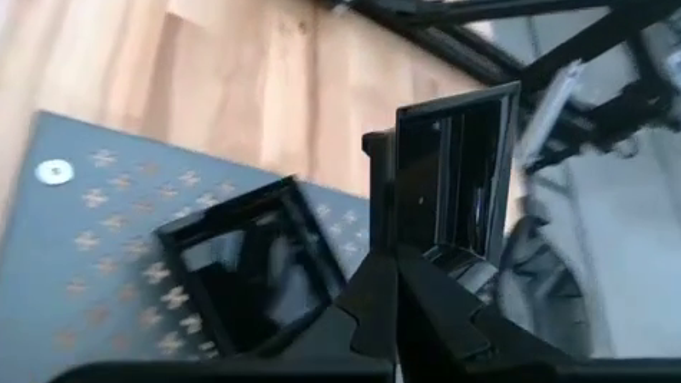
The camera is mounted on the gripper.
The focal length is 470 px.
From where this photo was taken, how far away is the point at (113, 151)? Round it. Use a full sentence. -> The point at (113, 151) has a depth from the camera of 17 centimetres.
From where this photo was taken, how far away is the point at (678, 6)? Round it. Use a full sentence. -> The point at (678, 6) has a depth from the camera of 52 centimetres.
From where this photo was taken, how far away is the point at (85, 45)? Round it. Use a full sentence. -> The point at (85, 45) has a depth from the camera of 33 centimetres.
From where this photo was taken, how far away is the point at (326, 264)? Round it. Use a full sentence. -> The point at (326, 264) has a depth from the camera of 19 centimetres.
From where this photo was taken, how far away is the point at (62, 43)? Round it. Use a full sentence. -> The point at (62, 43) has a depth from the camera of 32 centimetres.
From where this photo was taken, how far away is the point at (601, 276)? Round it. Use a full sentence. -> The point at (601, 276) has a depth from the camera of 249 centimetres.
